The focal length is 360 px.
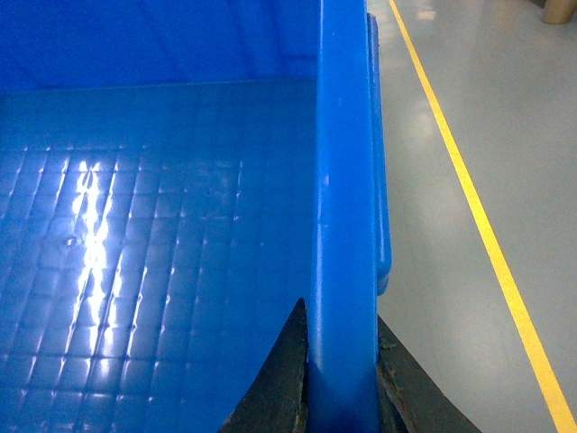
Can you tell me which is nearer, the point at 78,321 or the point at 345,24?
the point at 345,24

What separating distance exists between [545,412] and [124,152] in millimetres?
1285

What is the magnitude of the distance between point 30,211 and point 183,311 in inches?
6.17

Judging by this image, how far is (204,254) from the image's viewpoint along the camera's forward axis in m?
0.258

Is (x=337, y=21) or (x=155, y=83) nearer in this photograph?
(x=337, y=21)

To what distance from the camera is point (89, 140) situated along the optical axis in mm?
306

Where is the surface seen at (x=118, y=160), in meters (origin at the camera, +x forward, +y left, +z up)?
(0.297, 0.144, 0.052)

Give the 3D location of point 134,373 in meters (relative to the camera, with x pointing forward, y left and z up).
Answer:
(0.232, 0.103, -0.097)

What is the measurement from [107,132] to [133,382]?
20.3 centimetres

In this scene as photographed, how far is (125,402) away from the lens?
226 millimetres

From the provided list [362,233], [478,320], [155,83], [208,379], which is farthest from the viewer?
[478,320]

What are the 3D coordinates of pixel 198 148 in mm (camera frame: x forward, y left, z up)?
(291, 77, 60)

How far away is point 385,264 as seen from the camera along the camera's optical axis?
0.100 metres

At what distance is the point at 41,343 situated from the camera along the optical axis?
248 mm

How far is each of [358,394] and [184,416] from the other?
0.186 metres

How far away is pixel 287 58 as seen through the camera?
11.04 inches

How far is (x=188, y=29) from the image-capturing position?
26.2cm

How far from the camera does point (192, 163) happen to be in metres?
0.288

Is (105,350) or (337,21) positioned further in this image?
(105,350)

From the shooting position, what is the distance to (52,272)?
26.6cm

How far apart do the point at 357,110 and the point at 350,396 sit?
7.2cm

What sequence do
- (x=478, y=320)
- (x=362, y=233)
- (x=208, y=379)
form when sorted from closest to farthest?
(x=362, y=233), (x=208, y=379), (x=478, y=320)

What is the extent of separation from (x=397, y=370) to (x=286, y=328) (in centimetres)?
2.6
